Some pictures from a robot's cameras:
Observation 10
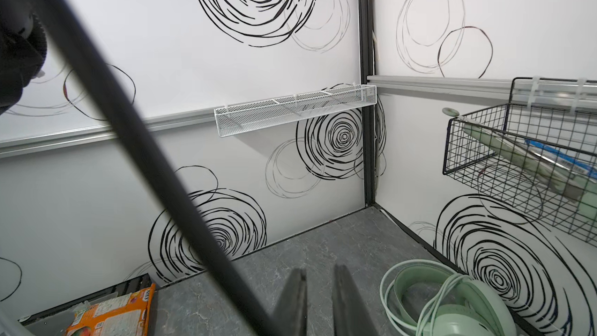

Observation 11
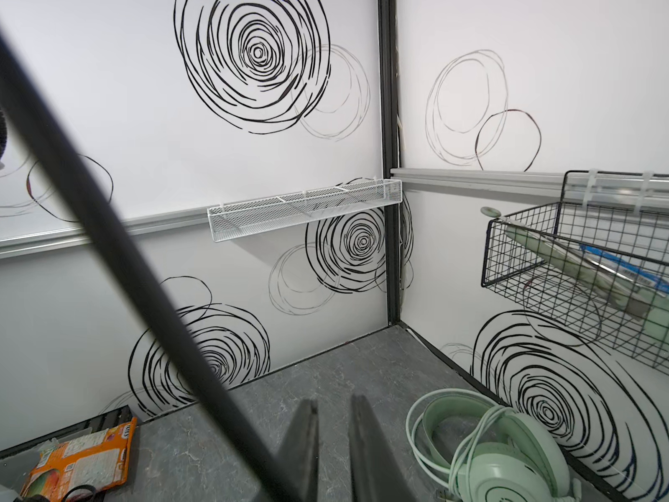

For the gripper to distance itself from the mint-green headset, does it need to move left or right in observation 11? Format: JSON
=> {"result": "left"}
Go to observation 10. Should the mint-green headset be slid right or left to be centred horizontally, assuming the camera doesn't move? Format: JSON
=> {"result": "left"}
